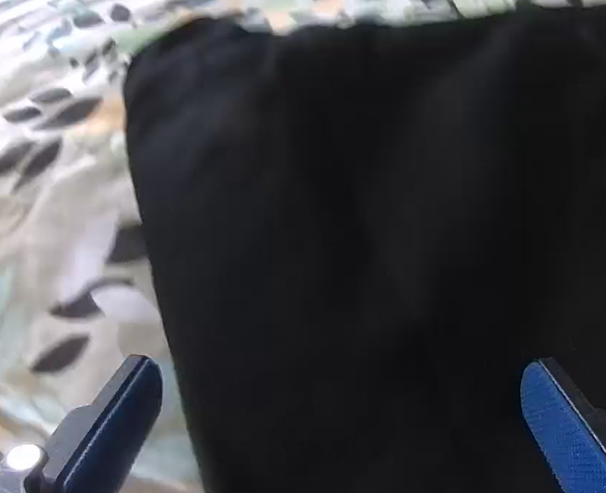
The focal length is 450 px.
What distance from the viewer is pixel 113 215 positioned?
0.621ft

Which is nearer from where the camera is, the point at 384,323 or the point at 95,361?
the point at 384,323

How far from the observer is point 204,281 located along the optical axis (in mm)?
135

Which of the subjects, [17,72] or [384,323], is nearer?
[384,323]

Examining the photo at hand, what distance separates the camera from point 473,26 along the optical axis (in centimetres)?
16.0

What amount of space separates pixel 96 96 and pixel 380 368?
21.3 centimetres

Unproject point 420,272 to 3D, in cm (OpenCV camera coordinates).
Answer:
(3.4, 0.8, 12.9)

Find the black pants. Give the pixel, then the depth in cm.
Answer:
(418, 261), 13.1 cm

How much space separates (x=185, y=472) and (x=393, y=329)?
0.086 meters

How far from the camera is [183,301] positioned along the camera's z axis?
135 mm

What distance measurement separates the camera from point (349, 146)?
14.8 cm

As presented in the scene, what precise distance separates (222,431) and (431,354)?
63 millimetres

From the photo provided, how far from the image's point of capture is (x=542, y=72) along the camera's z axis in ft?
0.470

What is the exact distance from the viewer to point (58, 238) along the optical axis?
0.607 ft

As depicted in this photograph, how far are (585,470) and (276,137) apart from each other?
131 mm

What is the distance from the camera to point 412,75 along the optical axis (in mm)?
154

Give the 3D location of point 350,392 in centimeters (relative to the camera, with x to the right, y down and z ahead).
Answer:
(1.3, 4.0, 12.0)
